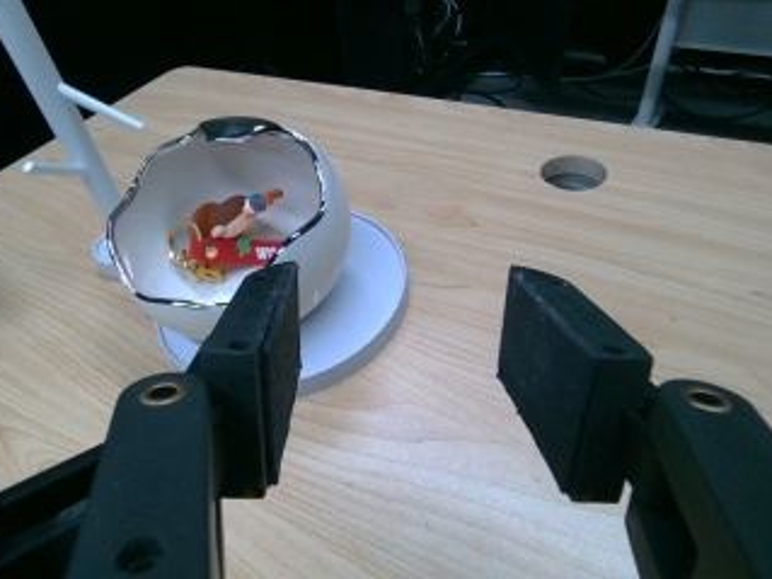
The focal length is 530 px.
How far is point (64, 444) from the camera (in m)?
0.30
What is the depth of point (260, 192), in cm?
33.5
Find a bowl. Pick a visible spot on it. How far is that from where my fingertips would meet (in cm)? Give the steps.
Where the fingertips would meet: at (401, 318), depth ≈ 11.2 cm
Bowl: at (245, 173), depth ≈ 33.5 cm
Ahead = object depth - fingertip depth = 33.5 - 11.2 = 22.3 cm
Right of the fingertips ≈ -8.1 cm
Down from the fingertips ≈ -8.0 cm
Total distance = sqrt(ahead^2 + right^2 + down^2) = sqrt(22.3^2 + (-8.1)^2 + (-8.0)^2) = 25.0 cm
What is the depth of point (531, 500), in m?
0.24
